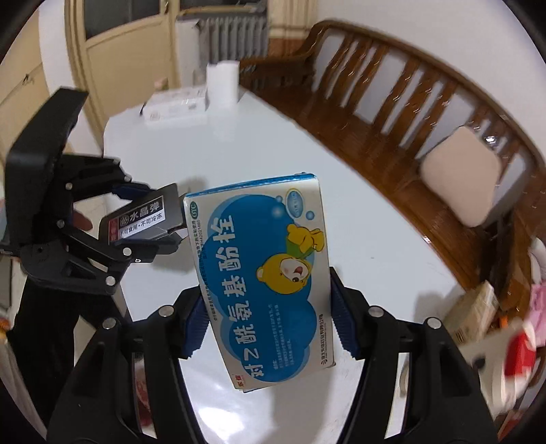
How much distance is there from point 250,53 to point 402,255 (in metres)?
1.377

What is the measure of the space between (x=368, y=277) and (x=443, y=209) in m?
0.779

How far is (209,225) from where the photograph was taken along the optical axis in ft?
0.273

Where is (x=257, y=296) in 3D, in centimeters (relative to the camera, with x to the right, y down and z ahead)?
(-0.7, 3.4, 8.8)

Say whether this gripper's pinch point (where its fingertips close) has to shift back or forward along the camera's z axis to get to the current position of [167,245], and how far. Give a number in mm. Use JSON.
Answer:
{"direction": "forward", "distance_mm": 34}

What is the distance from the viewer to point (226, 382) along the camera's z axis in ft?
0.624

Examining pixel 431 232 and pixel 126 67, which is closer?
pixel 431 232

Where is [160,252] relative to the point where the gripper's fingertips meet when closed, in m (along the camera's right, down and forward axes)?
(-0.100, -0.008, 0.036)

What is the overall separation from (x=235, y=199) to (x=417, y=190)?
95.7cm

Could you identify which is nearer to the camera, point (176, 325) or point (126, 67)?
point (176, 325)

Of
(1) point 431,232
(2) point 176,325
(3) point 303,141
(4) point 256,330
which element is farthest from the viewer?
(1) point 431,232

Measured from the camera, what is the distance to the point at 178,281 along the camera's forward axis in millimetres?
259

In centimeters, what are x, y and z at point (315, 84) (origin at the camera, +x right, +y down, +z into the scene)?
(30.8, -98.3, 128.2)

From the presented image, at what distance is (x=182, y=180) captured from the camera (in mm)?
362

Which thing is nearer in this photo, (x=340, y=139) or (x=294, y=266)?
(x=294, y=266)

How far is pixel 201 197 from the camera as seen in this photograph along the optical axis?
0.270 ft

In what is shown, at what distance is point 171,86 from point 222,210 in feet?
4.961

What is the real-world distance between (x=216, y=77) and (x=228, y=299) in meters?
0.591

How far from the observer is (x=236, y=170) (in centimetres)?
38.8

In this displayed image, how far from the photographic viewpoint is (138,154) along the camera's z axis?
15.78 inches

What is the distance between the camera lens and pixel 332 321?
0.312ft

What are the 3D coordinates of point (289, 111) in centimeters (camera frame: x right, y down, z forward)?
(9.0, -59.3, 104.6)

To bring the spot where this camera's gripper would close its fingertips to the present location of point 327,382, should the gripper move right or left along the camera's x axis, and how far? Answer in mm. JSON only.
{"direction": "right", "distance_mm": 67}

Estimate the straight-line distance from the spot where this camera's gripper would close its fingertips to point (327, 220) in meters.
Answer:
0.232

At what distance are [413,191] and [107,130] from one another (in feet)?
3.882

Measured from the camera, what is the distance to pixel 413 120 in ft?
2.731

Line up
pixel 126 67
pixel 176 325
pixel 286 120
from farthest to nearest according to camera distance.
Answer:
1. pixel 126 67
2. pixel 286 120
3. pixel 176 325
